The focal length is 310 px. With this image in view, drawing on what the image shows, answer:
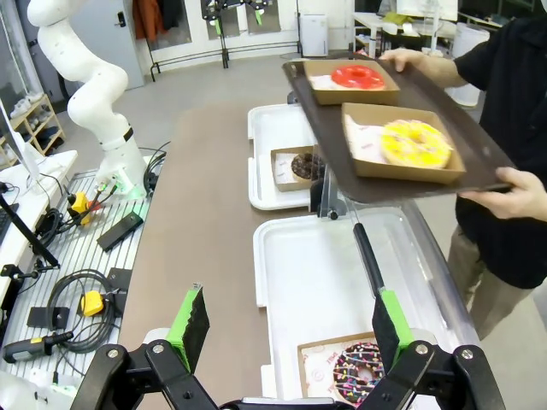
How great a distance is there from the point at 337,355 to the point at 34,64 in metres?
5.561

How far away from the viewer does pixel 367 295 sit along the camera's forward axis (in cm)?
49.4

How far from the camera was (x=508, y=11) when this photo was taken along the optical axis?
2735 mm

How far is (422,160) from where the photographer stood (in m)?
0.358

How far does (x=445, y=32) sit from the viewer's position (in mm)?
2424

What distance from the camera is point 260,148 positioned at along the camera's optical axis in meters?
0.802

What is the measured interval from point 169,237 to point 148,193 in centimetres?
38.7

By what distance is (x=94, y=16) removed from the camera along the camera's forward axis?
9.366 ft

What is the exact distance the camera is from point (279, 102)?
3.367 ft

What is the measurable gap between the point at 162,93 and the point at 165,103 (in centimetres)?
36.8

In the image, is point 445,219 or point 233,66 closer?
point 445,219

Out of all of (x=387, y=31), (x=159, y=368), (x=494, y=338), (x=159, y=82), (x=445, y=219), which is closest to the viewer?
(x=159, y=368)

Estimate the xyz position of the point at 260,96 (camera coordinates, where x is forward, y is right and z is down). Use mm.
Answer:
(2980, -179, -1160)

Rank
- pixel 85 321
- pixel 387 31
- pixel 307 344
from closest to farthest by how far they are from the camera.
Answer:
1. pixel 307 344
2. pixel 85 321
3. pixel 387 31

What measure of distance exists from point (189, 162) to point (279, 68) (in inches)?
125.21

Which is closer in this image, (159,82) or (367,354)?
(367,354)

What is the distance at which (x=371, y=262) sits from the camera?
320mm

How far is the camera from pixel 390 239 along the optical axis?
1.869 ft

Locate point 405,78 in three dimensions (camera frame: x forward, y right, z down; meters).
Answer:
(0.557, 0.260, -0.271)

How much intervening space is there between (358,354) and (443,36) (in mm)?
3247

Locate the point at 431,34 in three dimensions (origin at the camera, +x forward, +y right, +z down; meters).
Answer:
(2.285, 1.408, -1.625)

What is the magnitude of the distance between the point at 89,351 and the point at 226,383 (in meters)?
0.413

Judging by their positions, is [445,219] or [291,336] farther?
[445,219]
